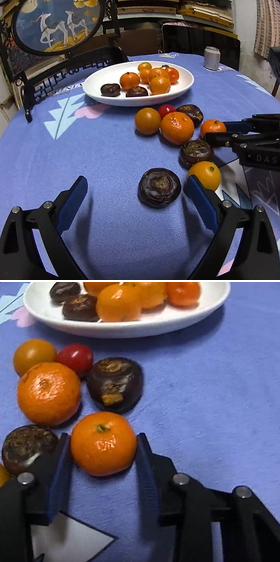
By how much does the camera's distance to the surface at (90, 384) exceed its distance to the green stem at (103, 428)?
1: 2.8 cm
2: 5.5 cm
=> 1
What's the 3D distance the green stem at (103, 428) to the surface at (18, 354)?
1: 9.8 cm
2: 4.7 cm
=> 1
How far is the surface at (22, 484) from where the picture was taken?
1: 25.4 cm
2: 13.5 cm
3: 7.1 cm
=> 3
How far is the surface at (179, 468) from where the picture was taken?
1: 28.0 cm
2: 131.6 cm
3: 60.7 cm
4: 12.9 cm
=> 4
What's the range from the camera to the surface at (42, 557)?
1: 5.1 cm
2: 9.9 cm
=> 2
